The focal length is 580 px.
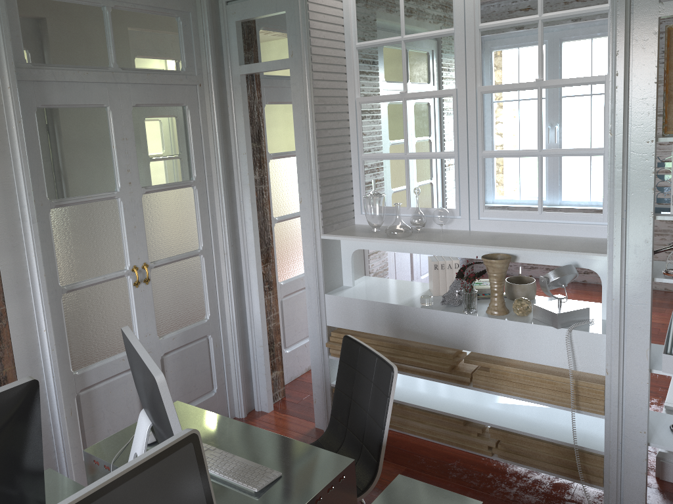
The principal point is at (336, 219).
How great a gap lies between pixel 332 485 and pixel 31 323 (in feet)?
5.27

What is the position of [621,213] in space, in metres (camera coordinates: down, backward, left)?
(-0.02, -2.35, -1.15)

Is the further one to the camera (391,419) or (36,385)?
(391,419)

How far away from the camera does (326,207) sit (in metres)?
3.28

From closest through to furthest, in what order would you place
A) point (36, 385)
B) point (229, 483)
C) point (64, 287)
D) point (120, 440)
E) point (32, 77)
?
1. point (36, 385)
2. point (229, 483)
3. point (120, 440)
4. point (32, 77)
5. point (64, 287)

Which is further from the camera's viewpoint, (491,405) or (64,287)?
(491,405)

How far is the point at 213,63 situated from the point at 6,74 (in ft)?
3.87

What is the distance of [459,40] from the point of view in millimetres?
2967

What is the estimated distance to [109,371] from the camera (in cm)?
298

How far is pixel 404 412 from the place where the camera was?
317 cm

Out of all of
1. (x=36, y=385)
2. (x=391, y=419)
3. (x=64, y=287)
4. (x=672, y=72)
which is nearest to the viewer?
(x=36, y=385)

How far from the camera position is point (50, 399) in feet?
8.76

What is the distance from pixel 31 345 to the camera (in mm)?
2596

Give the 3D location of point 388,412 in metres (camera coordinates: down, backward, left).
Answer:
(0.71, -2.13, -0.19)

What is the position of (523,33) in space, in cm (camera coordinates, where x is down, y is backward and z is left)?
(-90, -281, -90)

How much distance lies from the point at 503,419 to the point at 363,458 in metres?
0.97

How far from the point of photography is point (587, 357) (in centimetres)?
254

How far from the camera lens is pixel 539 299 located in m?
3.00

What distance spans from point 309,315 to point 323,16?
170 centimetres

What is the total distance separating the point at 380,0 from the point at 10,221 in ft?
7.11

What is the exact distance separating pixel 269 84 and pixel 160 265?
55.8 inches

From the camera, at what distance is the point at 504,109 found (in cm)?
292

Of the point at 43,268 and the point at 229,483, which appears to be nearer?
the point at 229,483
